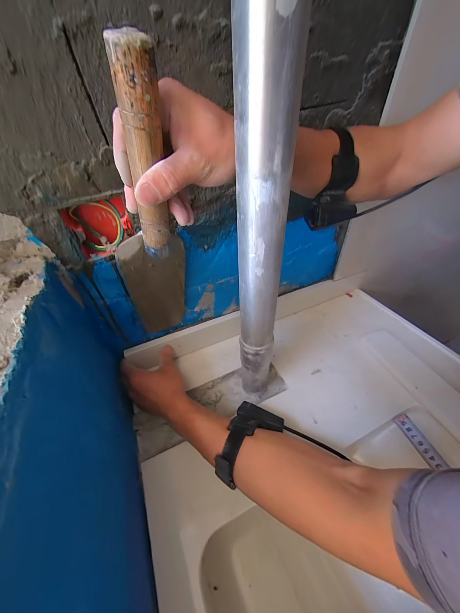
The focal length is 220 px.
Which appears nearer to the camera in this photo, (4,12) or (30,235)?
(4,12)

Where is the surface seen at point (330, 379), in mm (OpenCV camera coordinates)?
(196, 143, 438)

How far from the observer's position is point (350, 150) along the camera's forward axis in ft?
0.903

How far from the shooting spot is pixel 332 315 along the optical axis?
1.860 ft

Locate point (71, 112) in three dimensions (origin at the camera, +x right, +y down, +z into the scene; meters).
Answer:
(-0.164, -0.201, 0.232)

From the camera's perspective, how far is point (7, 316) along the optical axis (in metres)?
0.202

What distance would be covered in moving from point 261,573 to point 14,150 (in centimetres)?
70.6

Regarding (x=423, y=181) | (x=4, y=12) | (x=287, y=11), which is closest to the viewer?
(x=287, y=11)

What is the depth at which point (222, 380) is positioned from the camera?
1.510 ft

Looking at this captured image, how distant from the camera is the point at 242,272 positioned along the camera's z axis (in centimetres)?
26.2

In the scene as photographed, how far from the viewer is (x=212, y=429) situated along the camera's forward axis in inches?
11.69

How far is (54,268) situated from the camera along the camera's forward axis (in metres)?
0.307

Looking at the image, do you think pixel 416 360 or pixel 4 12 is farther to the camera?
pixel 416 360

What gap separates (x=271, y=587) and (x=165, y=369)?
15.97 inches

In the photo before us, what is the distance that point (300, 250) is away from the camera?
0.476 meters

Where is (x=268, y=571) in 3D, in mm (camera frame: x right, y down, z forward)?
(67, 466, 393)

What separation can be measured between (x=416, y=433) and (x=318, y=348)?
0.660 feet

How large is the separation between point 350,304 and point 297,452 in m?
0.452

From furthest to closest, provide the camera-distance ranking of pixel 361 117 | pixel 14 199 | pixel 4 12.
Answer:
pixel 361 117, pixel 14 199, pixel 4 12

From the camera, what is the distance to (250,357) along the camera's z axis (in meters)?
0.353

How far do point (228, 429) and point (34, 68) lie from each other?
1.401 ft

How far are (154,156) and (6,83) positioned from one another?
0.166 m

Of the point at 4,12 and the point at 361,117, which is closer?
the point at 4,12
